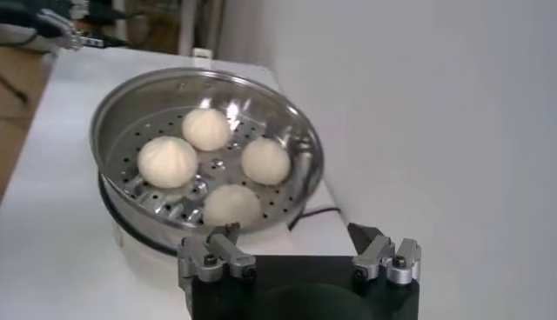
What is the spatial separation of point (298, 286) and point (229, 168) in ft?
1.04

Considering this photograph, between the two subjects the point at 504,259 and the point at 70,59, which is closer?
the point at 504,259

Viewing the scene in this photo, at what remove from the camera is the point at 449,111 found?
15.67 inches

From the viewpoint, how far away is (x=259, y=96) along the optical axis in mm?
484

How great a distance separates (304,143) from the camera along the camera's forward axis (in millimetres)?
438

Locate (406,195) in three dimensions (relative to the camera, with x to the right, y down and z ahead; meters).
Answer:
(0.208, 0.057, 0.476)

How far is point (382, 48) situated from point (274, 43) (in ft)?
1.85

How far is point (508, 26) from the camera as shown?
32.7 cm

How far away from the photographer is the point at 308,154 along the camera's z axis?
0.42m

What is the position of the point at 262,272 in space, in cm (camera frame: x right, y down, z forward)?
(-1.0, 5.8, 14.9)

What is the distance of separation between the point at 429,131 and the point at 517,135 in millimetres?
118

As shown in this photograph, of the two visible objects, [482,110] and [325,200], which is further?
[325,200]

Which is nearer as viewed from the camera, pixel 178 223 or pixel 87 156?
pixel 178 223

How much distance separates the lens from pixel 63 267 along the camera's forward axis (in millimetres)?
408

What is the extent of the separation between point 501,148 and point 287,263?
0.33 metres

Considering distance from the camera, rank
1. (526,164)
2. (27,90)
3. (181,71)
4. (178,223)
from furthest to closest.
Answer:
1. (27,90)
2. (181,71)
3. (526,164)
4. (178,223)

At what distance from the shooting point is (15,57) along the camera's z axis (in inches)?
68.11

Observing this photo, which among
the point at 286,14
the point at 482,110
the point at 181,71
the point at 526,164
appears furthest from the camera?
the point at 286,14

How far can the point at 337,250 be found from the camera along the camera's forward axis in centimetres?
56.1

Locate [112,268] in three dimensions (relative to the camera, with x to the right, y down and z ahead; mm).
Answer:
(-255, 161, 426)

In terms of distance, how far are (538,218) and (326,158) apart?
43.2 centimetres

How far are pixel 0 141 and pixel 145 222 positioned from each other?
5.162ft

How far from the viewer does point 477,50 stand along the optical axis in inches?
14.16
